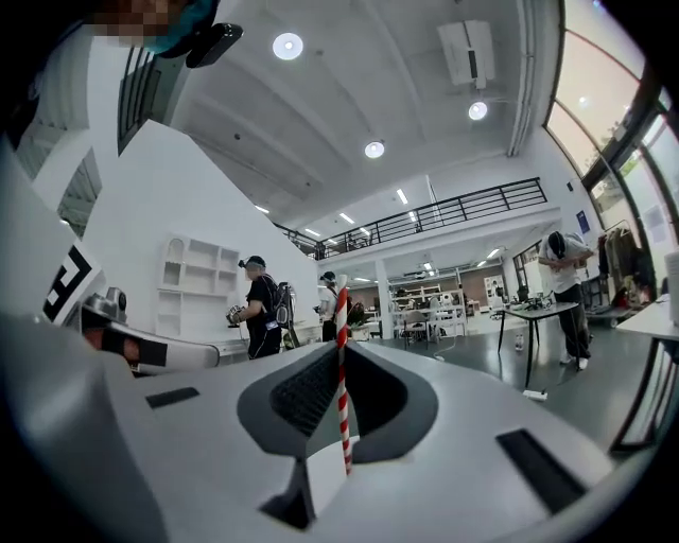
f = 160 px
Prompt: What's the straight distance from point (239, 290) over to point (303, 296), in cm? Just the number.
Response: 135.9

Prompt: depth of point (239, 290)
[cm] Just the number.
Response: 194.7

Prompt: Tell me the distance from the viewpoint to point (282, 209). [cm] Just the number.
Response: 777.4

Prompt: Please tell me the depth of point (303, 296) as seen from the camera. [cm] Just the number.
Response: 311.5

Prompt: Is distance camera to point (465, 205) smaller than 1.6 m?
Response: No.

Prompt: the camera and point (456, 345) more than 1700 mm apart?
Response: Yes.

